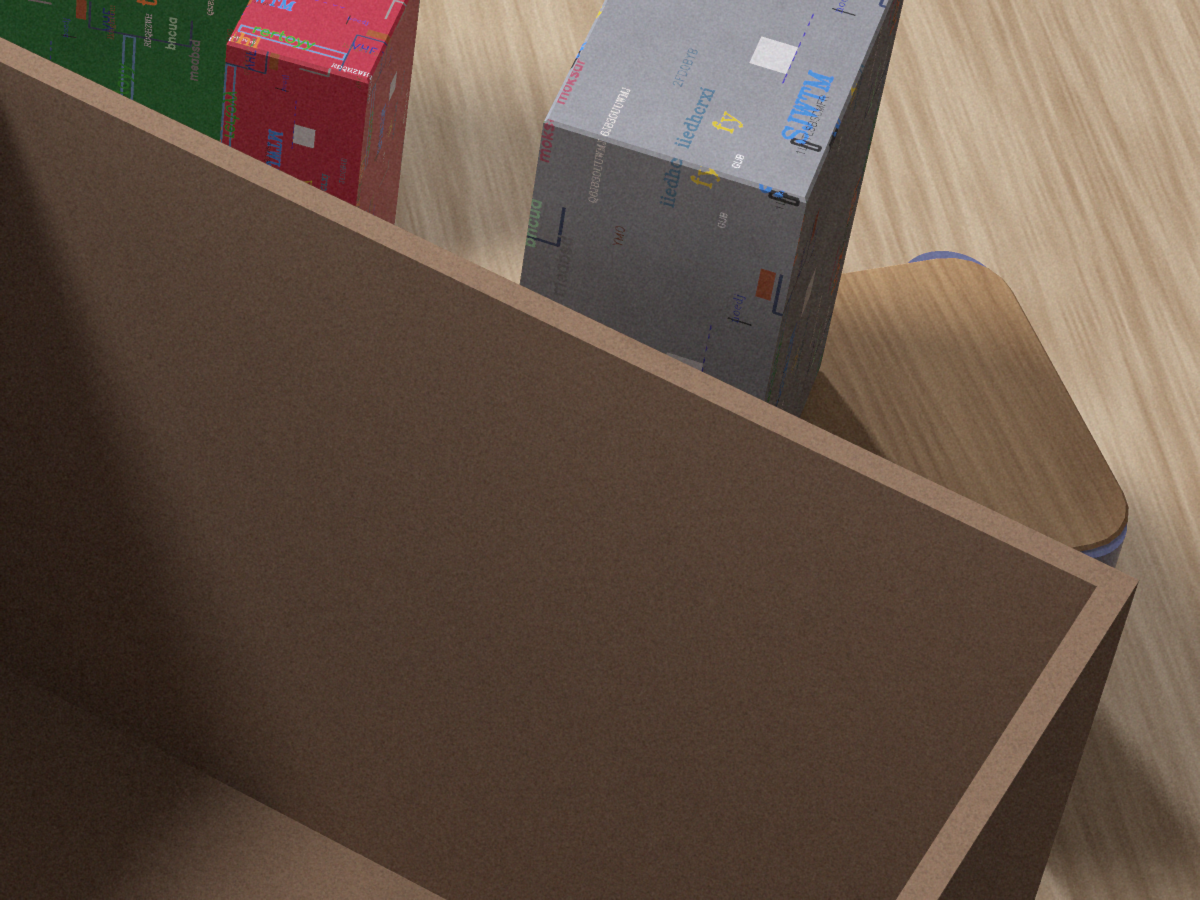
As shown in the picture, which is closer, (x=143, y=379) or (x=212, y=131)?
(x=143, y=379)

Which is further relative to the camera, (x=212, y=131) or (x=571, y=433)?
(x=212, y=131)

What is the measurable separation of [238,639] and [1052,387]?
0.748ft

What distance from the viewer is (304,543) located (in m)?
1.004

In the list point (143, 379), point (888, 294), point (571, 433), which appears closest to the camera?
point (571, 433)

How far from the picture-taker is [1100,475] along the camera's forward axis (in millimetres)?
1073

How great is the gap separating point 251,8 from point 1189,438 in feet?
1.129

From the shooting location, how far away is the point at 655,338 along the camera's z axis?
3.144ft

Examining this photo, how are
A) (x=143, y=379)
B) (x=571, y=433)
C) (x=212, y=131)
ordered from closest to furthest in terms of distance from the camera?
(x=571, y=433)
(x=143, y=379)
(x=212, y=131)

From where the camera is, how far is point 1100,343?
1.244m

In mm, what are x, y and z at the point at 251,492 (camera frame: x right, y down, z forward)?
(-85, 10, 1002)

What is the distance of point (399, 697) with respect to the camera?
1.024 meters

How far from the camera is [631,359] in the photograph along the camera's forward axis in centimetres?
90.6

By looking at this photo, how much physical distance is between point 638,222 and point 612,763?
0.471ft

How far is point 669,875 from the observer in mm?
1015

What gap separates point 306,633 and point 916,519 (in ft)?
0.653

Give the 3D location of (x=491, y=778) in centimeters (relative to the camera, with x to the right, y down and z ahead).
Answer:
(-2.7, 8.2, 102.7)

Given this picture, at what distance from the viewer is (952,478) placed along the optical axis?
106.6 cm

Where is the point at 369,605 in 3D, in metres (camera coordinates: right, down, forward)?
(-0.057, 0.038, 1.007)

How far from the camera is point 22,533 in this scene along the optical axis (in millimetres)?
1061

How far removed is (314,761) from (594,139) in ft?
0.712

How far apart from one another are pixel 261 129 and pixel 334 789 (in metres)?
0.172
